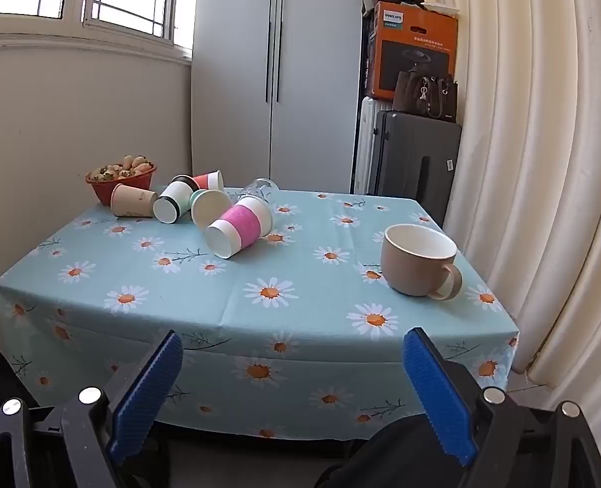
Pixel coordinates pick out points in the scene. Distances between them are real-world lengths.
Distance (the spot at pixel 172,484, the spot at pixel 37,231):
30.4 inches
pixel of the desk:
244,300
